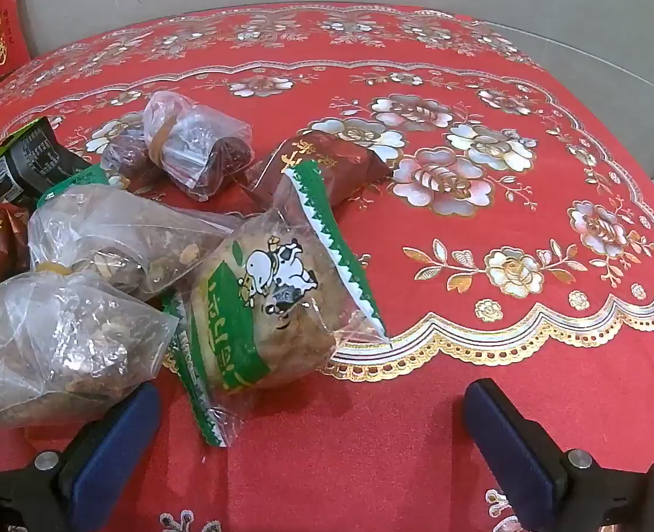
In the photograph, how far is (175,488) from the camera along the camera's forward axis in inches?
3.58

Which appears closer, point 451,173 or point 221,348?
point 221,348

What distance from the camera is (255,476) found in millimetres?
96

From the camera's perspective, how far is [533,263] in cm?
15.2

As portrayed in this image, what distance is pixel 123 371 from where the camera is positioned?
8.1 cm

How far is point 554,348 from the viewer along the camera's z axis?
0.410ft

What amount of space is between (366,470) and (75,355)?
89 millimetres

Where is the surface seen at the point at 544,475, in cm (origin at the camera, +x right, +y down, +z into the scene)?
(4.8, 4.5, 5.9)

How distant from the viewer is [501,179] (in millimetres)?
190

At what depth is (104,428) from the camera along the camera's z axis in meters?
0.073

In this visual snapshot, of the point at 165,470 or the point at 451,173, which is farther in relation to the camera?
the point at 451,173

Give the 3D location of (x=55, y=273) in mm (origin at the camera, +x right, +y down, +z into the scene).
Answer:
(-81, 1, 87)

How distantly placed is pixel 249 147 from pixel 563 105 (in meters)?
0.310

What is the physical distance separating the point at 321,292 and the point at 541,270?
0.119 meters

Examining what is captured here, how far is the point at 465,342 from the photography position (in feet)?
0.418

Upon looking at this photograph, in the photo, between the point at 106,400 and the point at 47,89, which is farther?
the point at 47,89

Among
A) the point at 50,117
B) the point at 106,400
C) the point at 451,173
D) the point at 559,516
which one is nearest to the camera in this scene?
the point at 559,516

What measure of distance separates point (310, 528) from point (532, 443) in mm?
66

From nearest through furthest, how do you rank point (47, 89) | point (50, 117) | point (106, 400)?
point (106, 400)
point (50, 117)
point (47, 89)

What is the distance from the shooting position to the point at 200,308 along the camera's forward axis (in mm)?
109

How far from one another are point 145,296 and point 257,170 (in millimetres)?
72

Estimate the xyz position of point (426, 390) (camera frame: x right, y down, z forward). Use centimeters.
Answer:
(3.4, 4.2, 11.5)

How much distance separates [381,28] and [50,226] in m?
0.429
